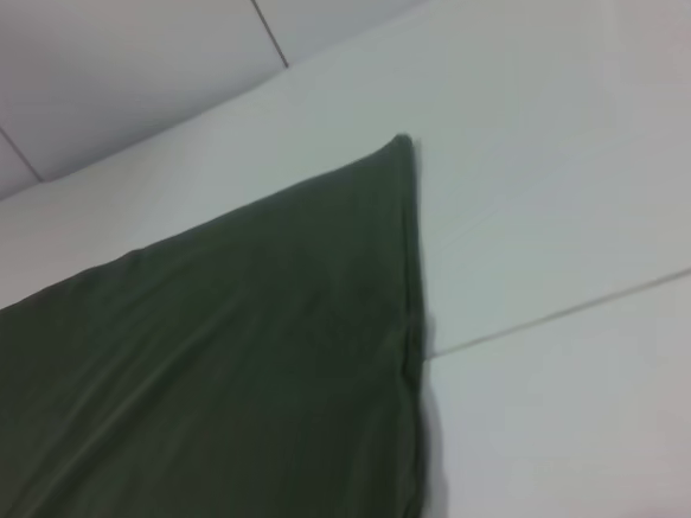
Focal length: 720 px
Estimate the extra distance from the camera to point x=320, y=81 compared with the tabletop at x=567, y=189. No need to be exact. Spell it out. thirty-seven centimetres
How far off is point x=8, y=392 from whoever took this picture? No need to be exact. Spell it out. fifty-eight centimetres
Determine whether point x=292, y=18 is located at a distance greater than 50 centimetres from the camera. yes
